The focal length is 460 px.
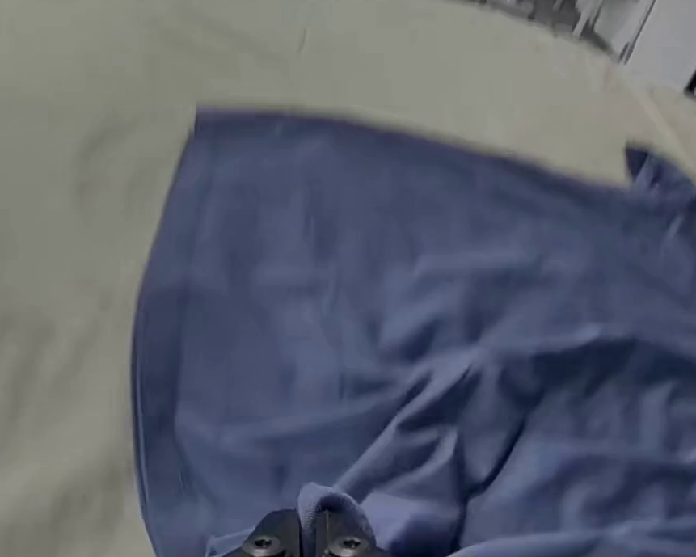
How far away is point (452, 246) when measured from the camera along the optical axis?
0.28 meters

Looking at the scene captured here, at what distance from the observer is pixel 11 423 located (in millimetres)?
154

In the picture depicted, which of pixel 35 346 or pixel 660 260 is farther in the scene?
pixel 660 260

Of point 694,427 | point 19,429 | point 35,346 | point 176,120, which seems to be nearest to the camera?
point 19,429

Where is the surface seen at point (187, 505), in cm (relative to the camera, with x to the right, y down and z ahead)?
(-6.2, 8.9, 15.9)

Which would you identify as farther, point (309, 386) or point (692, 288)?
point (692, 288)

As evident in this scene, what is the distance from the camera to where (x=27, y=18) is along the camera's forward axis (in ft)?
1.37

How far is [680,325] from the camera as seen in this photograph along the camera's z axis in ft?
0.96

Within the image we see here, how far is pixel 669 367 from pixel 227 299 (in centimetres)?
28.3

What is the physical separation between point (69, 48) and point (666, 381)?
0.58 metres

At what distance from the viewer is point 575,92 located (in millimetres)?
569

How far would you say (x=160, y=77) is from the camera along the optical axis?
1.153 feet

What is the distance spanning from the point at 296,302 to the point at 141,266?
0.273 ft

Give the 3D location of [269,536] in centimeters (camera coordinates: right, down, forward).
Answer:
(-1.6, 5.4, 8.5)

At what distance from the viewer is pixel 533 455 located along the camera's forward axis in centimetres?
20.5

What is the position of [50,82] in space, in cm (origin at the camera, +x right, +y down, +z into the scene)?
(-25.4, -17.9, 32.5)

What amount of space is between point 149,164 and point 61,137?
80 millimetres

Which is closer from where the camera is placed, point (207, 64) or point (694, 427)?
point (694, 427)

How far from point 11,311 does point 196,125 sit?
187mm

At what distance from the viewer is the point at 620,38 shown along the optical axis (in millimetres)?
3078

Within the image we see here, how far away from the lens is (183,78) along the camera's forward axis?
35.6 centimetres

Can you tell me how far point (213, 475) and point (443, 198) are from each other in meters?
0.23

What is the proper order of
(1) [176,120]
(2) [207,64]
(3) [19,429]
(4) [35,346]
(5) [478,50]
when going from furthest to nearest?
(5) [478,50]
(2) [207,64]
(1) [176,120]
(4) [35,346]
(3) [19,429]
